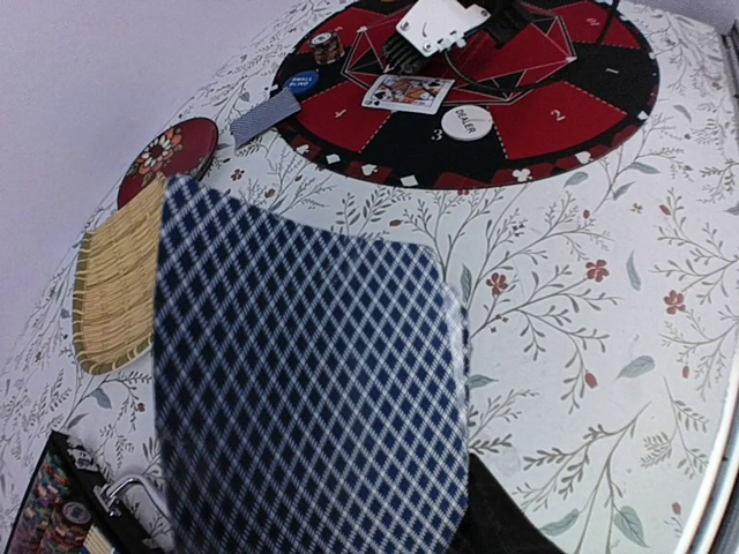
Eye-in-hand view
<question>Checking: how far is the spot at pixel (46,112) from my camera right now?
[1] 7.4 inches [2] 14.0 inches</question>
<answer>2</answer>
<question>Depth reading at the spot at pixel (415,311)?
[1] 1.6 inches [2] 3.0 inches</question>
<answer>2</answer>
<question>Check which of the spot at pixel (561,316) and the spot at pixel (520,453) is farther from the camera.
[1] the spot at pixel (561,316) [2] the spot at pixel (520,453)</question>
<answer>1</answer>
